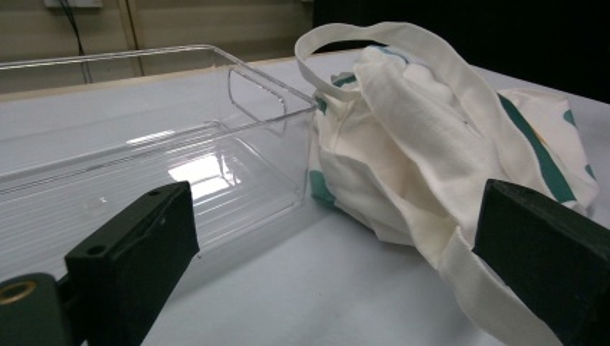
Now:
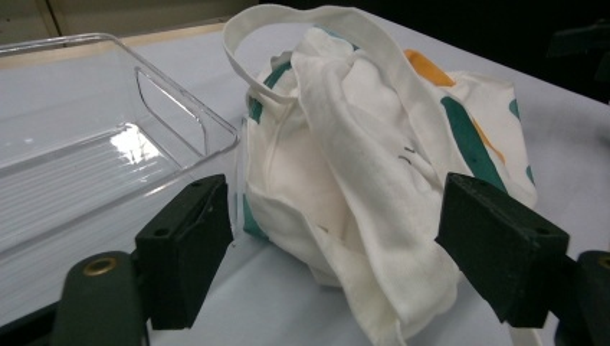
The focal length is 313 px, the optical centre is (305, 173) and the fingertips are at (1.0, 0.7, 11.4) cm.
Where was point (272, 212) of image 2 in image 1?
[341, 168]
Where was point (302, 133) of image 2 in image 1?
[362, 126]
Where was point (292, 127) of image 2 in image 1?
[352, 124]
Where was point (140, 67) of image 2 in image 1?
[233, 67]
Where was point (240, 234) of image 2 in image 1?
[307, 202]
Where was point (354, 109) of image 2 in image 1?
[413, 83]
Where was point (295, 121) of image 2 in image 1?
[355, 120]
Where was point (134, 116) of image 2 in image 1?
[219, 114]
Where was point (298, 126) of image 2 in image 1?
[358, 123]
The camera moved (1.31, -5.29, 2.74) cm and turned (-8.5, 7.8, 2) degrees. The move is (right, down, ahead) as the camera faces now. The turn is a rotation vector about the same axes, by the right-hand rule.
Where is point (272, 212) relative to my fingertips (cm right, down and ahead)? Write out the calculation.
Same point in image 1: (341, 168)
Lens distortion: small
Corrected for the turn = (341, 168) rotated by (8.5, -7.8, -2) degrees = (297, 121)
Disparity in y = 121 - 212 = -91 px
Pixels from centre = 121 - 173 = -52 px
Depth = (focal length · move down - pixels from centre · move ahead) / disparity = (313 · (-5.29) - (-52) · 2.74) / (-91) = (-1655.77 - (-142.48)) / (-91) = -1513.29 / (-91) = 16.6 cm
Right of the camera = (x - centre x) · depth / focal length = (272 - 305) · 16.6 / 313 = -1.8 cm
Down from the camera = (y - centre y) · depth / focal length = (212 - 173) · 16.6 / 313 = 2.1 cm
Offset = (right, down, depth) - fingertips = (-1.8, 2.1, 16.6) - (1.0, 0.7, 11.4) = (-2.8, 1.4, 5.2) cm
Between the fingers? no
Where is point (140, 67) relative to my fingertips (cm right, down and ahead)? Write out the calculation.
Same point in image 1: (233, 67)
Lens distortion: small
Corrected for the turn = (233, 67) rotated by (8.5, -7.8, -2) degrees = (175, 9)
Disparity in y = 9 - 67 = -58 px
Pixels from centre = 9 - 173 = -164 px
Depth = (focal length · move down - pixels from centre · move ahead) / disparity = (313 · (-5.29) - (-164) · 2.74) / (-58) = (-1655.77 - (-449.36)) / (-58) = -1206.41 / (-58) = 20.8 cm
Right of the camera = (x - centre x) · depth / focal length = (140 - 305) · 20.8 / 313 = -11.0 cm
Down from the camera = (y - centre y) · depth / focal length = (67 - 173) · 20.8 / 313 = -7.0 cm
Offset = (right, down, depth) - fingertips = (-11.0, -7.0, 20.8) - (1.0, 0.7, 11.4) = (-12.0, -7.7, 9.4) cm
Between the fingers? no
